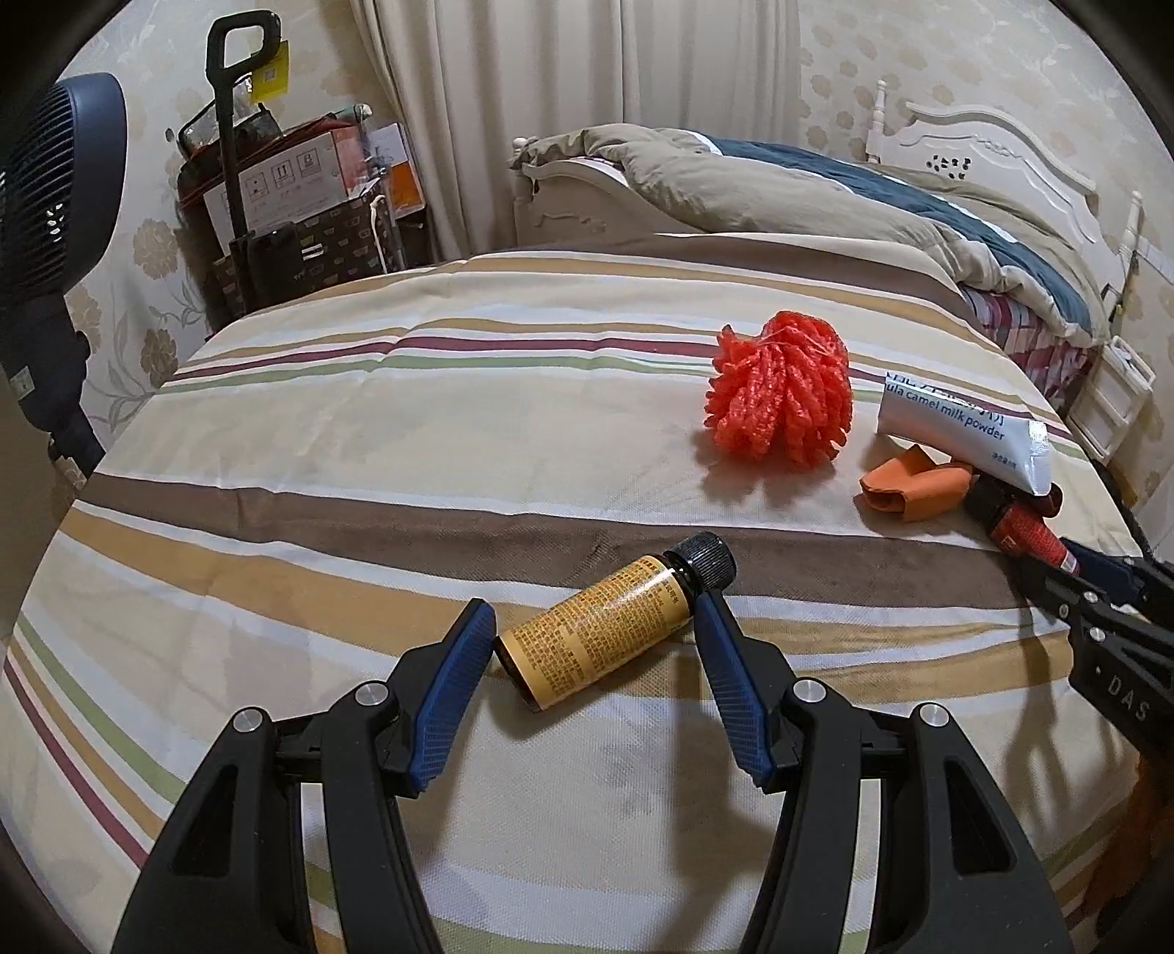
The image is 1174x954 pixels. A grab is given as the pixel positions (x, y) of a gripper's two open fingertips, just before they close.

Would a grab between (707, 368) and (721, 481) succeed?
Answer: Yes

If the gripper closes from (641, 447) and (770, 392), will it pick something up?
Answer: No

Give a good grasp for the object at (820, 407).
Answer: [[688, 397], [858, 410]]

